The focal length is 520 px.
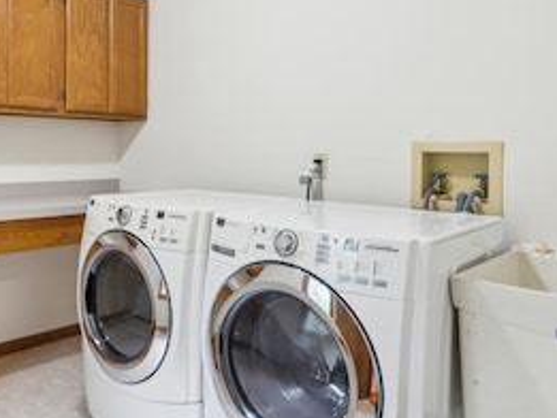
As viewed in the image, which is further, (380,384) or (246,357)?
(246,357)

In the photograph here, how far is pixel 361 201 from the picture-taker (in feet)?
7.72

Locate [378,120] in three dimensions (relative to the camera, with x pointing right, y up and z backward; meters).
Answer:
(0.38, 0.38, -2.30)

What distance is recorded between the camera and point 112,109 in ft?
9.73

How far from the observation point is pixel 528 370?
1.45m

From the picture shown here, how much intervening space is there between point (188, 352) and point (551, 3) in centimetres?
166

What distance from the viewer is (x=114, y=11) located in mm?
2914

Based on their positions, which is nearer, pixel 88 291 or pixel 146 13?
pixel 88 291

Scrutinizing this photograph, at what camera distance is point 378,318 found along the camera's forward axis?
1.37 m

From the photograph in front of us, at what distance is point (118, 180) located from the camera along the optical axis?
3441 mm

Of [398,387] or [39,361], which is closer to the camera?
[398,387]

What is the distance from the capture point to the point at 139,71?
312 cm

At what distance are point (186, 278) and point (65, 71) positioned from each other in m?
1.62

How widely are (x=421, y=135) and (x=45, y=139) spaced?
6.90 ft

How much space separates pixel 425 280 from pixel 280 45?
1.57m

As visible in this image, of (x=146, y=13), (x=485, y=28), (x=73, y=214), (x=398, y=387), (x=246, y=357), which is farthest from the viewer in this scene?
(x=146, y=13)

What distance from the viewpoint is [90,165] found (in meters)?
3.27

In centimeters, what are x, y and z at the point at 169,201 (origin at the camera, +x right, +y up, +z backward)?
(-46, 3, -205)

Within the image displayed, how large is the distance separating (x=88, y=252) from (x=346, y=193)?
1.14 metres

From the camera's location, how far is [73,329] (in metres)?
3.16

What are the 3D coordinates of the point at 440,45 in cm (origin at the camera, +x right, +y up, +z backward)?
(57, 63, -213)

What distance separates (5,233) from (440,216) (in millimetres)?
1828

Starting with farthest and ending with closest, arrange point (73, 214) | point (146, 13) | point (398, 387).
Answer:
1. point (146, 13)
2. point (73, 214)
3. point (398, 387)
